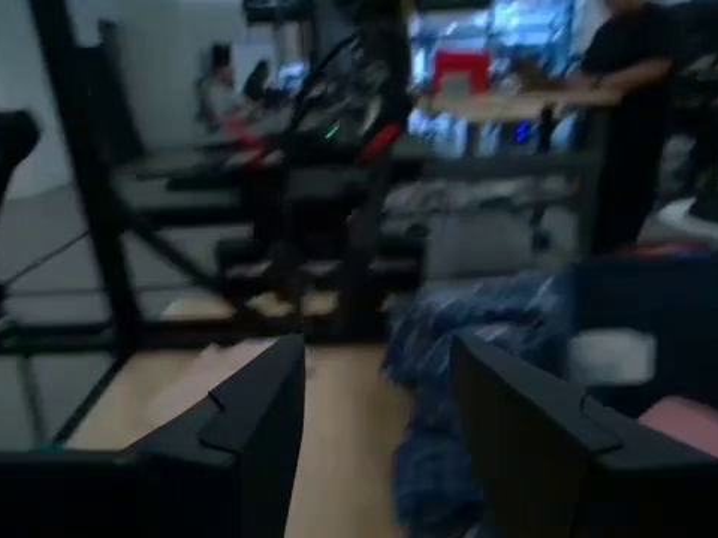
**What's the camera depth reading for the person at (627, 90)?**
2.209 metres

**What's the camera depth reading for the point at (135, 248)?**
0.675 metres

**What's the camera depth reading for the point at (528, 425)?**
0.074 metres

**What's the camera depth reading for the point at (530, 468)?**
0.074 metres

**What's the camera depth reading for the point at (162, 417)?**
0.563 metres

